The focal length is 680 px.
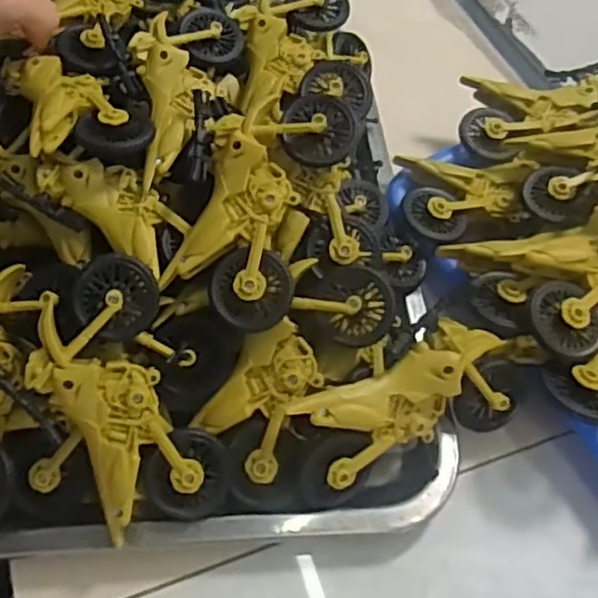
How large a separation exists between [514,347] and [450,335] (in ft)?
0.145

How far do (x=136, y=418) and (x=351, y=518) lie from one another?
4.34 inches

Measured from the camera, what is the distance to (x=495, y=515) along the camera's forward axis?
357mm

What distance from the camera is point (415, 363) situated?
0.322 meters

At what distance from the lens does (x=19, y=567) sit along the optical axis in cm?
32.1

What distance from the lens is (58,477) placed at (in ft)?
1.038

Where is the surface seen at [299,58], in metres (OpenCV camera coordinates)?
(0.000, -0.136, 0.375)

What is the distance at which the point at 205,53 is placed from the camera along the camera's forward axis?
36.5 cm

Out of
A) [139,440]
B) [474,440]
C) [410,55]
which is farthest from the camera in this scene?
[410,55]

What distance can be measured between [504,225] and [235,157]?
0.175 m

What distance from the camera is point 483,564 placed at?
34.5cm

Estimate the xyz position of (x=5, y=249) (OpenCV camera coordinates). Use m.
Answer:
(-0.155, -0.026, 0.348)

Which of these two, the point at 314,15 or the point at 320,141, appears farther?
the point at 314,15

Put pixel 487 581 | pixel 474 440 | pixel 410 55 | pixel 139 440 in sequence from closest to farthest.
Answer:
pixel 139 440 < pixel 487 581 < pixel 474 440 < pixel 410 55

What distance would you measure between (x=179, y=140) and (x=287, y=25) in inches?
4.08

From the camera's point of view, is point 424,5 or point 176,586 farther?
point 424,5

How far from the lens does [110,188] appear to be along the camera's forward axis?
0.330 m

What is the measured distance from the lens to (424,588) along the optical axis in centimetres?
33.7

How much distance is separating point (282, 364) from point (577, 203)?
0.598 feet

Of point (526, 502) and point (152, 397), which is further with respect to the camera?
point (526, 502)

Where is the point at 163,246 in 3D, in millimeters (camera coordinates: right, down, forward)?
(-67, -26, 331)

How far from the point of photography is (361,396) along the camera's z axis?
12.46 inches

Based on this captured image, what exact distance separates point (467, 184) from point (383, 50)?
0.163 metres
